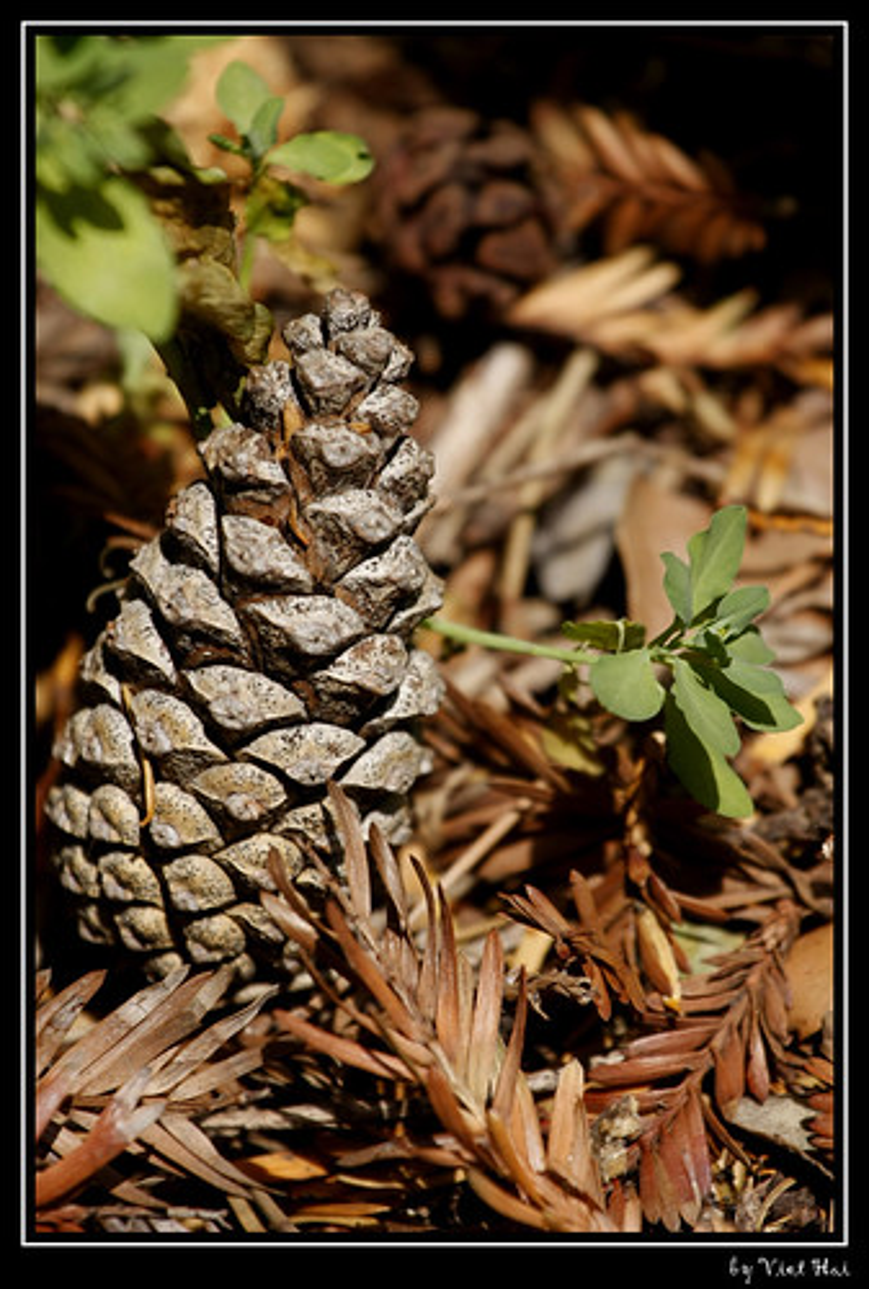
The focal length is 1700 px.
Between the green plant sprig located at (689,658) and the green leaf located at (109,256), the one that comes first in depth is the green leaf.
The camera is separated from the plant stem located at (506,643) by 21.9 centimetres.
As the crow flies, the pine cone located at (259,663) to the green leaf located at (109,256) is 5.1 centimetres.
